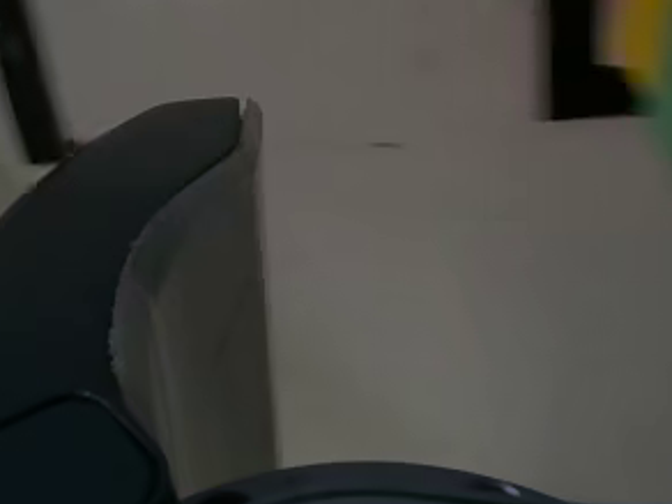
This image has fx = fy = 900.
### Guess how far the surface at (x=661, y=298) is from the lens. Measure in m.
Approximately 0.340 m.

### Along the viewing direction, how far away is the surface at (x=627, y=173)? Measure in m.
Its depth is about 0.316 m.

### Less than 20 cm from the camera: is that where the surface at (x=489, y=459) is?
nope

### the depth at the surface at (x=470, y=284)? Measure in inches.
I'd say 13.6 in.

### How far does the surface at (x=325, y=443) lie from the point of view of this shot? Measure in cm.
Depth: 39.2 cm.

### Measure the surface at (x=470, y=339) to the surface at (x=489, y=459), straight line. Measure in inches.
About 2.4 in, straight-line.

